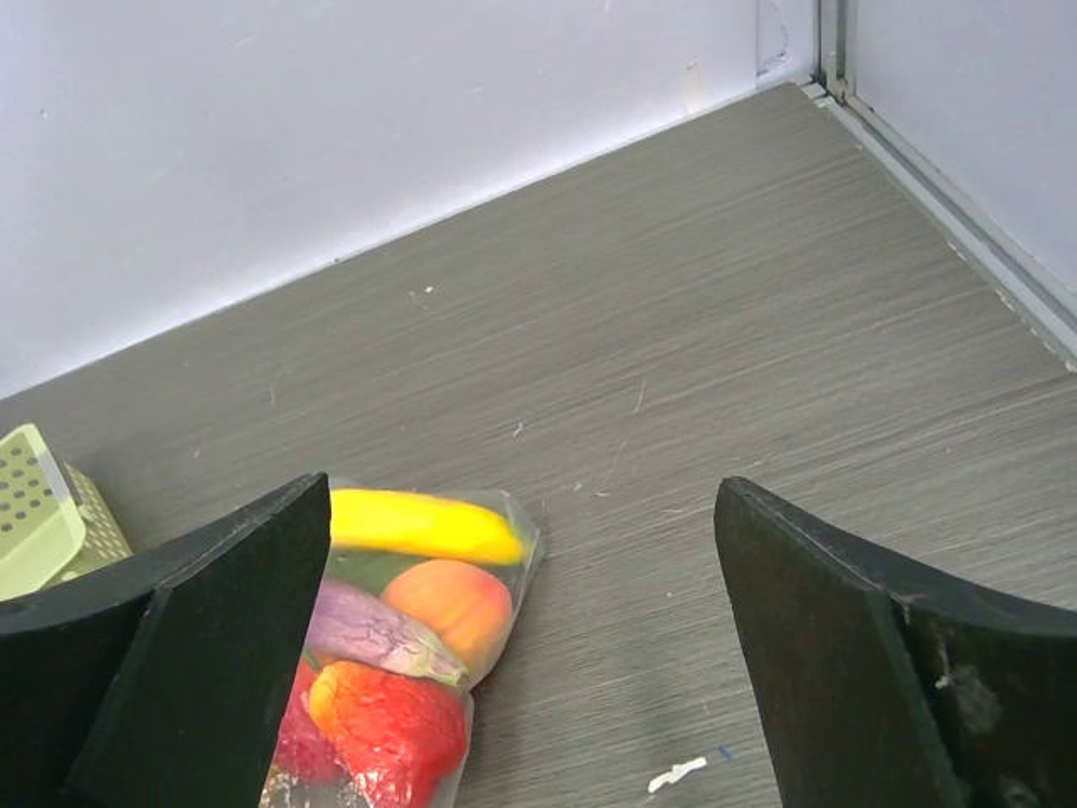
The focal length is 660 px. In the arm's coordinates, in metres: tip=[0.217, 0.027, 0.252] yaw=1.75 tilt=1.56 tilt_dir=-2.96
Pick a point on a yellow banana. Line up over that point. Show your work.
Yellow banana: pixel (372, 520)
Where the gripper would land: (692, 739)
Offset right in the image ≈ -0.149 m
Offset up in the image ≈ 0.107 m
Image right, in the arm's axes = (cos(yaw), sin(yaw)) = (cos(1.75), sin(1.75)) = (-0.178, 0.984)
Image up, in the arm's axes = (-sin(yaw), cos(yaw)) = (-0.984, -0.178)
Move = offset right * image right + offset up * image up = -0.149 * (-0.178, 0.984) + 0.107 * (-0.984, -0.178) = (-0.079, -0.166) m
Goal = tip + move = (0.217, 0.027) + (-0.079, -0.166) = (0.138, -0.139) m
Distance to move = sqrt((-0.079)^2 + (-0.166)^2) = 0.184 m
Already lined up (within 0.02 m)? 0.184 >= 0.02, so no
